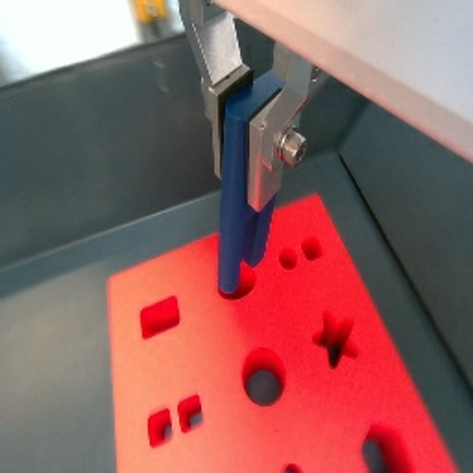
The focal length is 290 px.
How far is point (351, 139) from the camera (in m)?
0.39
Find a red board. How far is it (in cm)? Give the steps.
Location: (185, 355)
Edges: (111, 335), (388, 335)
Apparent size = 388 - 111 = 277 px
True size ~ 24.0 cm
Depth = focal length * true size / apparent size = 290 * 24.0 / 277 = 25.1 cm
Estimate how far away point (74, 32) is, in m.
0.32
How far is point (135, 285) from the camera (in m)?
0.28
